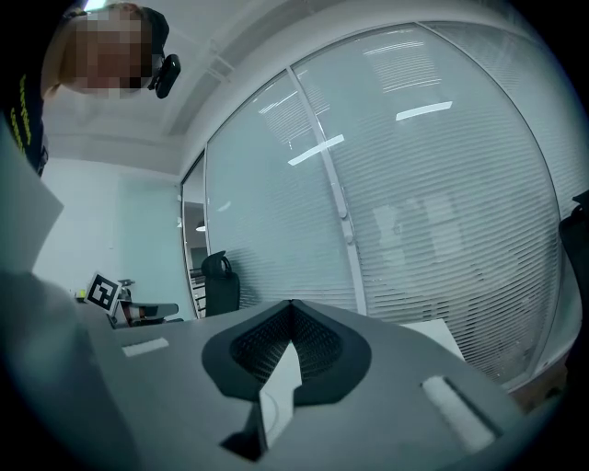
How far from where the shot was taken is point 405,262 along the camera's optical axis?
1.316 feet

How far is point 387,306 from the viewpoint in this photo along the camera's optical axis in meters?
0.425

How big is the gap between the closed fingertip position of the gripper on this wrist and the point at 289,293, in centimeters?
61.2

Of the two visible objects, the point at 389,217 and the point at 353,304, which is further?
the point at 353,304

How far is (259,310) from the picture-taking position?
8.9 centimetres

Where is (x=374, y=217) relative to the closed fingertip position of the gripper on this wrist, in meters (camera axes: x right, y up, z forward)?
(0.295, 0.114, 0.353)

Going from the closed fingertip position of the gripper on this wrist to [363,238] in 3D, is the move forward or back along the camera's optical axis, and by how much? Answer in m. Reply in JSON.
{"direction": "forward", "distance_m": 0.373}

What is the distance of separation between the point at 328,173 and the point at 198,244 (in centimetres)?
237.6

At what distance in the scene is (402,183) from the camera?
0.401m

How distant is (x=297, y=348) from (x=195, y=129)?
2686 mm

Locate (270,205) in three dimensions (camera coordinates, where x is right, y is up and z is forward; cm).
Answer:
(-12.8, 15.3, 72.3)

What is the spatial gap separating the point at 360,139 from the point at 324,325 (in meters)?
0.645

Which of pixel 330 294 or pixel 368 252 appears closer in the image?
pixel 368 252

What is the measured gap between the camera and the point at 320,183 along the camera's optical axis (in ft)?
1.873

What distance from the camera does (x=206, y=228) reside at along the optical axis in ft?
3.644

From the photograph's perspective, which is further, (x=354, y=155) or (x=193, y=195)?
(x=193, y=195)

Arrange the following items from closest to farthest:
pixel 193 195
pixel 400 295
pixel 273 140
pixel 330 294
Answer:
pixel 400 295 → pixel 330 294 → pixel 273 140 → pixel 193 195

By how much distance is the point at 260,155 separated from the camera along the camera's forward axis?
30.01 inches

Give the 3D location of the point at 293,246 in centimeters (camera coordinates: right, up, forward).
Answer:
(-0.5, -6.0, 65.0)

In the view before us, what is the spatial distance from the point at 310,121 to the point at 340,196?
431 millimetres

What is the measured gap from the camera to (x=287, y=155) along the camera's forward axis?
0.661 m

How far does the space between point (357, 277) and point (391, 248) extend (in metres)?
0.160

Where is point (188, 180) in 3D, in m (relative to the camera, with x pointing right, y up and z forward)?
(-1.569, 0.795, 1.689)

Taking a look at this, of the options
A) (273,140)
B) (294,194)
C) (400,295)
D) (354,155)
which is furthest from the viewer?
(273,140)

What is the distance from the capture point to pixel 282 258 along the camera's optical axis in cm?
68.4

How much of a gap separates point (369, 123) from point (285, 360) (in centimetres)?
91.0

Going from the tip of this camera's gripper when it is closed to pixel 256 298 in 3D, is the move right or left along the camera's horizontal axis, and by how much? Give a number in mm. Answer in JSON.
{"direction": "left", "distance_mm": 227}
